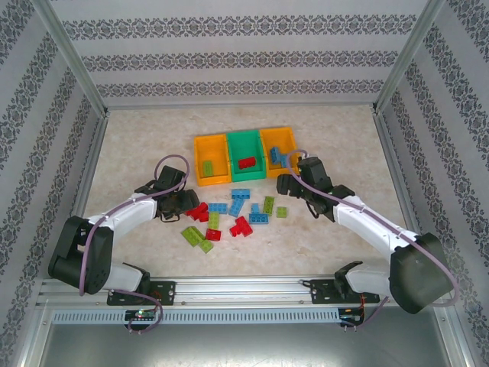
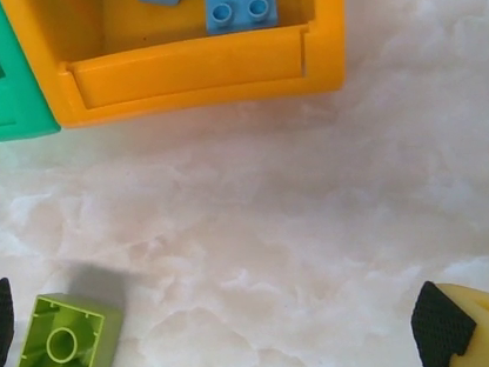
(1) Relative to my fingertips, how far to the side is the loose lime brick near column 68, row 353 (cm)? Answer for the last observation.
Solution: Left 5.7 centimeters.
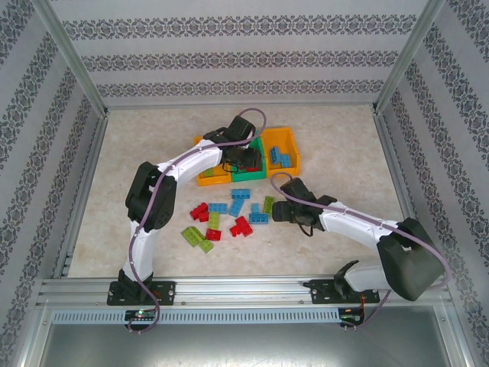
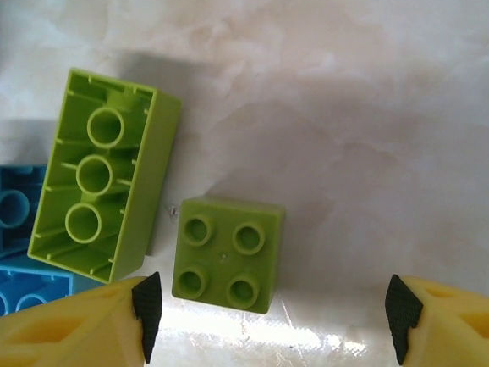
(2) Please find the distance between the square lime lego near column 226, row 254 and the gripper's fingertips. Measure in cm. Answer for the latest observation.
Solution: 1.8 centimeters.
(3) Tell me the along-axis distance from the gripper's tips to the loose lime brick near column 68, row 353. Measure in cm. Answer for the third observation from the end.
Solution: 6.0 centimeters.
